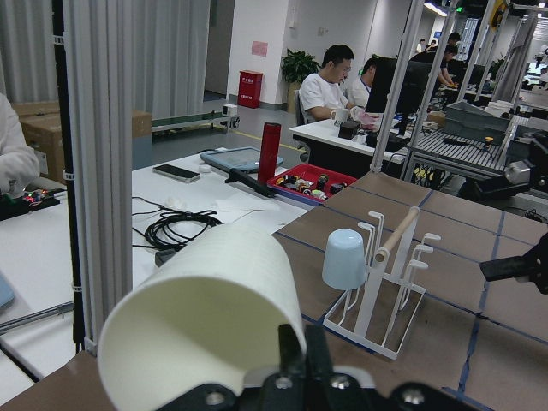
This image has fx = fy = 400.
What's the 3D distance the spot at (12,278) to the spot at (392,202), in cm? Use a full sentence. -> In the real scene, the spot at (12,278) and the spot at (392,202) are separated by 104.1 centimetres, point to point.
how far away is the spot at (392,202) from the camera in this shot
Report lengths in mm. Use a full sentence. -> Relative to the camera, the spot at (392,202) sits at a depth of 1280 millimetres.
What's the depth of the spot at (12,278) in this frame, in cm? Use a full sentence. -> The camera sees the spot at (12,278) at a depth of 81.3 centimetres.
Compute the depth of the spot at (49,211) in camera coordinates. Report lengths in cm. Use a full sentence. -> Relative to the camera, the spot at (49,211) sits at a depth of 108.5 centimetres.
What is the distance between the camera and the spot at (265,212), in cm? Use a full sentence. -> The spot at (265,212) lies at roughly 125.9 centimetres from the camera.
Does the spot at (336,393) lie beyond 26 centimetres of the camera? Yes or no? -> no
